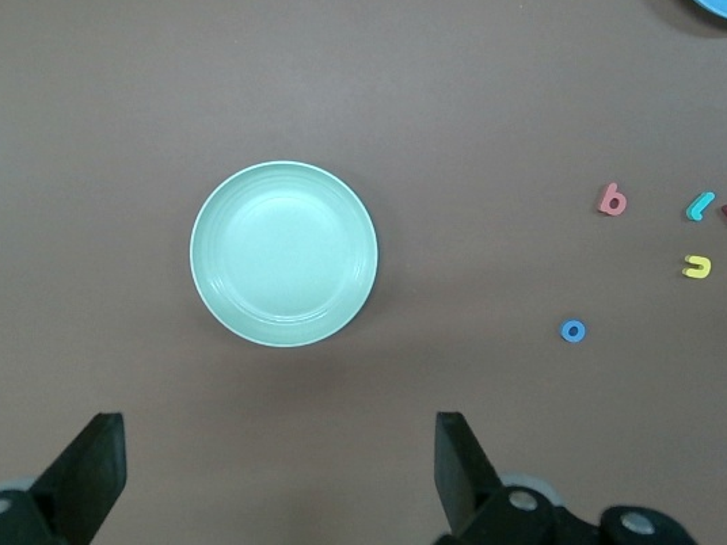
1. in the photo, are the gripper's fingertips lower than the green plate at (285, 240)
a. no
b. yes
b
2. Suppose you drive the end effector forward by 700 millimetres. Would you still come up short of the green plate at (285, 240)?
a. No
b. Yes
a
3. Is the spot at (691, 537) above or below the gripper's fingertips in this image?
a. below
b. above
a
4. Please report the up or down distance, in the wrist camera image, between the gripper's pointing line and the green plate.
11 millimetres up.
